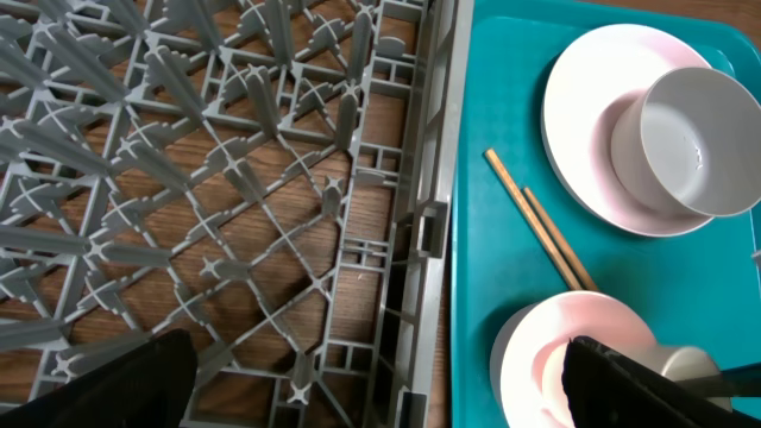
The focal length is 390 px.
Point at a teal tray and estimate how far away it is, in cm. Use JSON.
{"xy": [683, 278], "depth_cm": 32.6}
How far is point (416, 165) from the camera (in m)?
0.244
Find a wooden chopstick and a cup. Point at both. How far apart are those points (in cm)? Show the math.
Wooden chopstick: pixel (492, 158), depth ≈ 31.2 cm
Cup: pixel (685, 142), depth ≈ 34.0 cm
Difference across the image ≈ 18.2 cm
Depth difference = 34.0 - 31.2 = 2.8 cm
Straight-line distance = √(difference across the image² + depth difference²) = √(18.2² + 2.8²) = 18.4 cm
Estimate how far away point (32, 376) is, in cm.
24.4
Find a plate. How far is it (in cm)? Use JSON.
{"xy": [611, 64], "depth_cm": 33.9}
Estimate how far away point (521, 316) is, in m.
0.264
